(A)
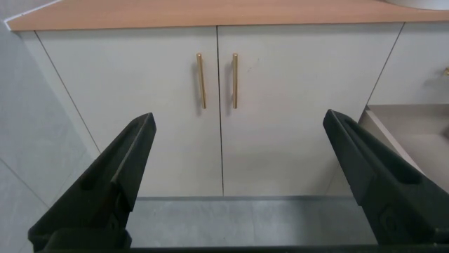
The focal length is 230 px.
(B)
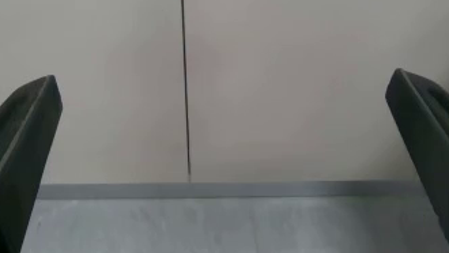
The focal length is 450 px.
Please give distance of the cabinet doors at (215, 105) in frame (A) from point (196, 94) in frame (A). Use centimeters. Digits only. 6.5
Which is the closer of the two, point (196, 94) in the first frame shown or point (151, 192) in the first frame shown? point (196, 94) in the first frame shown
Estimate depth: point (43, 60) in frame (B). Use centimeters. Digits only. 62.6
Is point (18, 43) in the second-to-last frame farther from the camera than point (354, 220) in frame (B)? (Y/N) N.
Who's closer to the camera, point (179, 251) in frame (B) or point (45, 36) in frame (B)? point (45, 36) in frame (B)
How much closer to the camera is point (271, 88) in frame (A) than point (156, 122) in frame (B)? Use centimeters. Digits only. 12.6
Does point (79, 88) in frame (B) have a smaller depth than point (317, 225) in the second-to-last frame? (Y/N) Y.
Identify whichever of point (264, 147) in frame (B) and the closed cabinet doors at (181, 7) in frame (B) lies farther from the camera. point (264, 147) in frame (B)
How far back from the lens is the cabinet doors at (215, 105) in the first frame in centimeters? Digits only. 64.7
